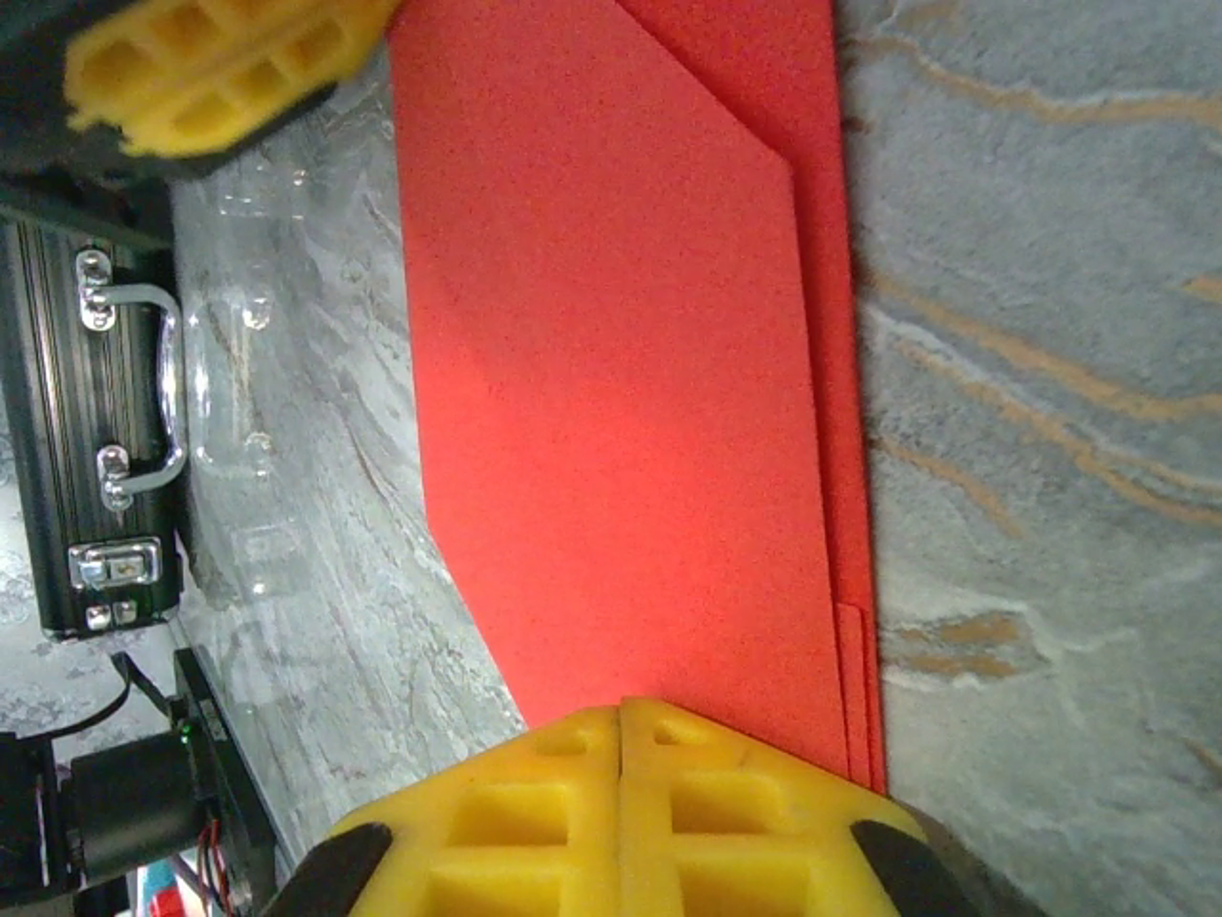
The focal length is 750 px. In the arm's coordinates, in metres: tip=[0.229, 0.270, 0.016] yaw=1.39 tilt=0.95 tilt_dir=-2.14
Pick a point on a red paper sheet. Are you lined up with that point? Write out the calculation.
Red paper sheet: pixel (608, 237)
Going straight down, the gripper lands at: (662, 725)
Offset right in the picture: about -0.002 m
Offset up in the picture: about 0.063 m
Picture right, in the arm's axes = (cos(yaw), sin(yaw)) = (cos(1.39), sin(1.39)) = (0.180, 0.984)
Picture up, in the arm's axes = (-sin(yaw), cos(yaw)) = (-0.984, 0.180)
Move = offset right * picture right + offset up * picture up = -0.002 * (0.180, 0.984) + 0.063 * (-0.984, 0.180) = (-0.062, 0.009) m
New position = tip + move = (0.229, 0.270) + (-0.062, 0.009) = (0.167, 0.279) m
Length of the move = sqrt((-0.062)^2 + 0.009^2) = 0.063 m
Lined up (within 0.02 m)? 0.063 >= 0.02, so no
